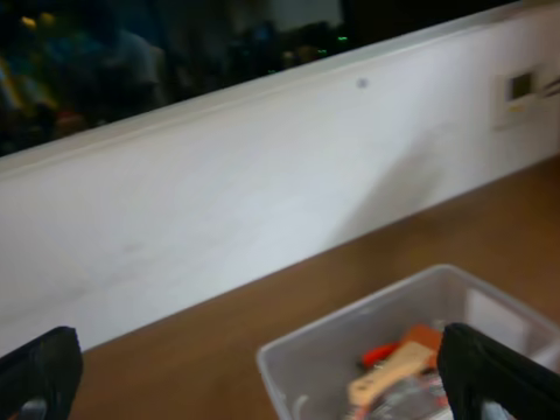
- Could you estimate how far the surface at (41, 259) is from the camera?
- approx. 25.0 inches
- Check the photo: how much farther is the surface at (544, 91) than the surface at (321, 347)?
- approx. 16.1 inches
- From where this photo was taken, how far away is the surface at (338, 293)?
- approx. 28.3 inches
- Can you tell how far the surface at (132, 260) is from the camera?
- approx. 27.4 inches
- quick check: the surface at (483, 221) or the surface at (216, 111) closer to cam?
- the surface at (216, 111)
